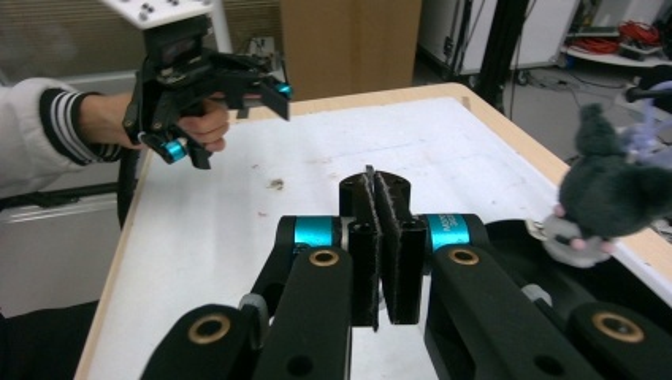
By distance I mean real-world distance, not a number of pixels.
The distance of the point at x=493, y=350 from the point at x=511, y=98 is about 238.3 centimetres.
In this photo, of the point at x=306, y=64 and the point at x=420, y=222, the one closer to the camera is the point at x=420, y=222.
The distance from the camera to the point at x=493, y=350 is 4.9 centimetres.
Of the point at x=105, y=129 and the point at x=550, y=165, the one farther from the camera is the point at x=550, y=165.
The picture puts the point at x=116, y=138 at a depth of 34.9 centimetres.
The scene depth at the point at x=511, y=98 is 210.3 centimetres.
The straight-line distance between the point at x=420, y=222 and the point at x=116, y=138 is 36.5 centimetres.
